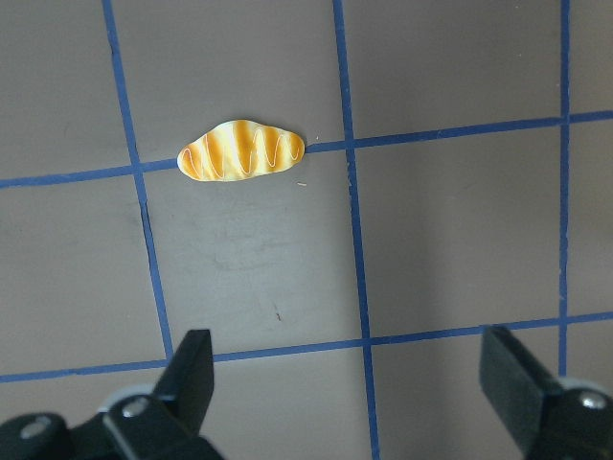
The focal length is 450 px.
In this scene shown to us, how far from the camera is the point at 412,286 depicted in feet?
1.715

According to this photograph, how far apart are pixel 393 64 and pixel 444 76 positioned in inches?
2.22

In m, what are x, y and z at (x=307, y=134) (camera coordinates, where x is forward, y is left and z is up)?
(0.485, 0.007, 0.102)

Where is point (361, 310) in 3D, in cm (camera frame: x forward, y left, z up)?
(52.8, -5.6, -9.7)

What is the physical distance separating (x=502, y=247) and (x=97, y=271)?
1.528 ft

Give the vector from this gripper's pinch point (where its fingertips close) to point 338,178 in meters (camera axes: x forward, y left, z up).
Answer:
(0.336, -0.015, 0.094)

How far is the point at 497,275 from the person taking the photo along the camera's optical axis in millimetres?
521

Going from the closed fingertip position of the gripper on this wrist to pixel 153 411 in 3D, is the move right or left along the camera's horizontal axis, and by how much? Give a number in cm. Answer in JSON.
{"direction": "left", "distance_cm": 4.6}

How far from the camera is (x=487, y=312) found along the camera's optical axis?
530 millimetres

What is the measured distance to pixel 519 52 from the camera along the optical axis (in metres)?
0.469

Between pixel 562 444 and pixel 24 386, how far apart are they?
0.630 metres

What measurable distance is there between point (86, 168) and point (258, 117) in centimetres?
19.6

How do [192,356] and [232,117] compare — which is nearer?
[192,356]

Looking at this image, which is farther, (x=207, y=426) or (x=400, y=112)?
(x=207, y=426)

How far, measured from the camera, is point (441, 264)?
0.517m

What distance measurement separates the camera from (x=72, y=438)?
0.313 feet

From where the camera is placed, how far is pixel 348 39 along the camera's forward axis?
465mm

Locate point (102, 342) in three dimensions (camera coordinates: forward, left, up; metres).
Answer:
(0.533, 0.253, -0.136)

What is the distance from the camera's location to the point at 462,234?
1.673 ft

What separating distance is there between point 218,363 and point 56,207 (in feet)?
0.843

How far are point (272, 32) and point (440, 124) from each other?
0.661 ft

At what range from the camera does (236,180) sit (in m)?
0.494

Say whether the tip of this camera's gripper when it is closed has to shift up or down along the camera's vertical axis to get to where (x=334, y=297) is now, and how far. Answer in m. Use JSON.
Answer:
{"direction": "down", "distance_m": 0.042}

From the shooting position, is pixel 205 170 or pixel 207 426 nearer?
pixel 205 170

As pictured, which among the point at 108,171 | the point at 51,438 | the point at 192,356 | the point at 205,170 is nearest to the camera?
the point at 51,438

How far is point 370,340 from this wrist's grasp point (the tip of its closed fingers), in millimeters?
393

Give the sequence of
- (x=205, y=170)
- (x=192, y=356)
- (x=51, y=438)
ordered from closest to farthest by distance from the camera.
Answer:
(x=51, y=438) → (x=192, y=356) → (x=205, y=170)
